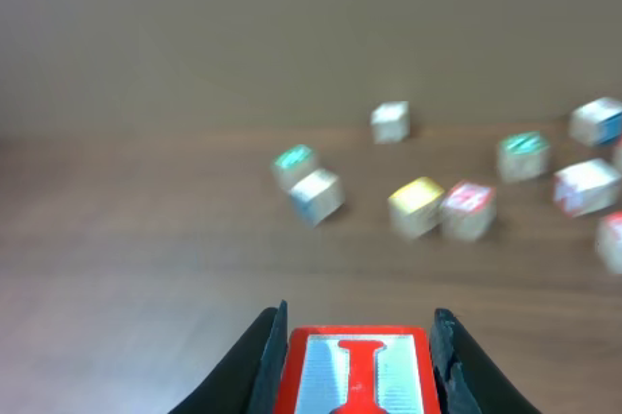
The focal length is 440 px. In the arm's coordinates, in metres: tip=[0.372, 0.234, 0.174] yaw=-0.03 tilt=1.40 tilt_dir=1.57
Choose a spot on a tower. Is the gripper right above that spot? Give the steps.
Tower: pixel (356, 372)
Where the gripper would land: (361, 330)
Error right in the picture ≈ 0.000 m
Error up in the picture ≈ -0.013 m
Picture right, in the arm's axes = (cos(yaw), sin(yaw)) = (cos(-0.03), sin(-0.03)) = (1.000, -0.030)
Picture up, in the arm's axes = (-sin(yaw), cos(yaw)) = (0.030, 1.000)
Move = error right × picture right + error up × picture up = 0.000 × (1.000, -0.030) + (-0.013) × (0.030, 1.000) = (0.000, -0.013) m
Target = tip + move = (0.372, 0.234) + (0.000, -0.013) = (0.372, 0.221) m
Length of the move = √(0.000² + (-0.013)²) = 0.013 m
Lined up (within 0.02 m)? 0.013 < 0.02, so yes
